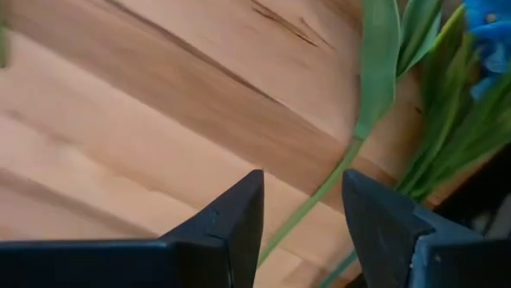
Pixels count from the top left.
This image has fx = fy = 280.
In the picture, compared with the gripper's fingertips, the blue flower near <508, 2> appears higher.
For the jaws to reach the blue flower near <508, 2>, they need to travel 3.6 inches right, 2.6 inches up and 1.6 inches forward.
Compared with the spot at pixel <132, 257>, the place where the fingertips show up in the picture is higher.
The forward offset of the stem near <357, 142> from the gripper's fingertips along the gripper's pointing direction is 2.8 inches.
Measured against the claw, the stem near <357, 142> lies right.
